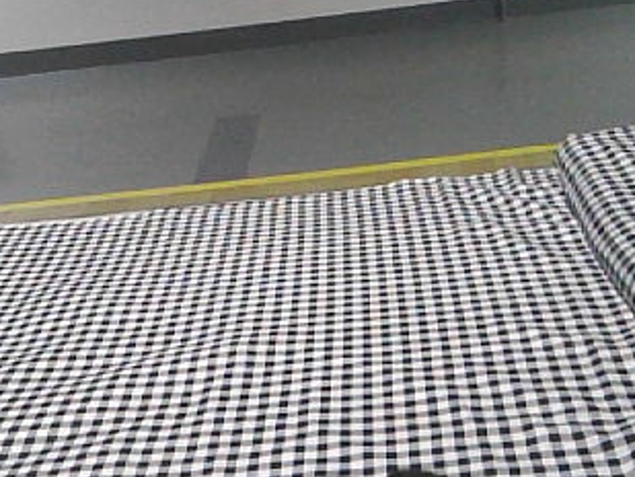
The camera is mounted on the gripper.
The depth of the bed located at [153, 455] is 94.2 centimeters.
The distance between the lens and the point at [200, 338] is 114.1 centimeters.
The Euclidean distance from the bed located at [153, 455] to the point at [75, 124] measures 308.8 centimeters.
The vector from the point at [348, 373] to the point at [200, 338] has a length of 20.0 centimeters.
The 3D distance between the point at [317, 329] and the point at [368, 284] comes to 11.1 centimeters.
